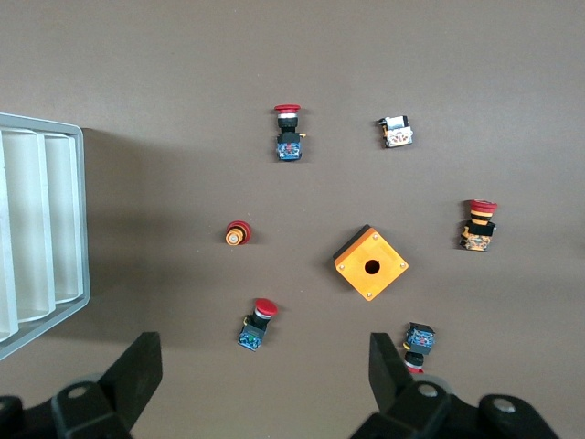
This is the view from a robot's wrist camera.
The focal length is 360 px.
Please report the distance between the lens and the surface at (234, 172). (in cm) 54.5 centimetres
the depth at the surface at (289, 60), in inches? 20.3 inches
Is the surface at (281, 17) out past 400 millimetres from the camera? yep
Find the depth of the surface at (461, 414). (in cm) 10.2 centimetres
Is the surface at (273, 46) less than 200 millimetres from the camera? nope
